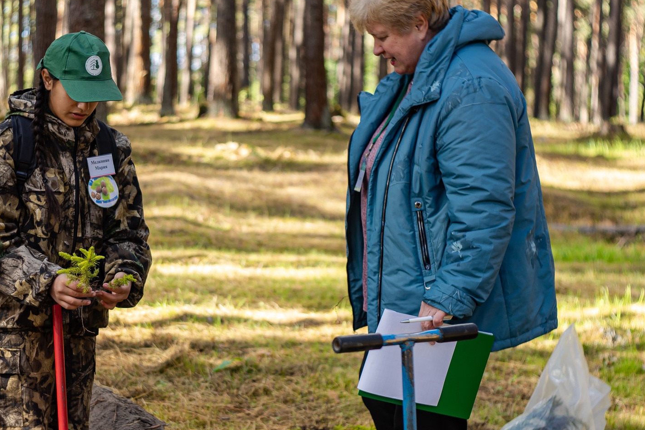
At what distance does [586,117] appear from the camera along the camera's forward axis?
169ft

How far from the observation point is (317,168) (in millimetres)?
15737

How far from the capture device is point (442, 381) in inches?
124

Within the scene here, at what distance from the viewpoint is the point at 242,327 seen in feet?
24.4

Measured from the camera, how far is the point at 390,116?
3493mm

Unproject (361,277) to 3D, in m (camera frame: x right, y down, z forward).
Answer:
(0.15, 0.25, 3.62)

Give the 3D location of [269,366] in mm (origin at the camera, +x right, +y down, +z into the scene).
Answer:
(-382, 1100, 6542)

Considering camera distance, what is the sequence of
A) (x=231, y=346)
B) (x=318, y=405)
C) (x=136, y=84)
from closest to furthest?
(x=318, y=405) < (x=231, y=346) < (x=136, y=84)

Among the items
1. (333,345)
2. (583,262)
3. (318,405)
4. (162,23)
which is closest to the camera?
(333,345)

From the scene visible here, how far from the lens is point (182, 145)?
1643 centimetres

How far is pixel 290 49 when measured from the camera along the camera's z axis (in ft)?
144

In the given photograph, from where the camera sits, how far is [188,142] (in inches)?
656

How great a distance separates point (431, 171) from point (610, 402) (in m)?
3.06

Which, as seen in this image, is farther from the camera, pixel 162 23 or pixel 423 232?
pixel 162 23

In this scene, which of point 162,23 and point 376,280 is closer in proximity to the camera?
point 376,280

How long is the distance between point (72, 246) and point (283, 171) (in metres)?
12.2

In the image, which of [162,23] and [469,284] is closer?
[469,284]

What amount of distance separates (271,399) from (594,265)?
21.6ft

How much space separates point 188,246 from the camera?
10.6 m

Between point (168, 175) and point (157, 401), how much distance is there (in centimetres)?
839

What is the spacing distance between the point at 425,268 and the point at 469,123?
52 centimetres

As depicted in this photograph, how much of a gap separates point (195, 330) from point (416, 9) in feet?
14.5

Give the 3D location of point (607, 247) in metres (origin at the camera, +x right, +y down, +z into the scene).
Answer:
(3.78, 0.45, 12.55)
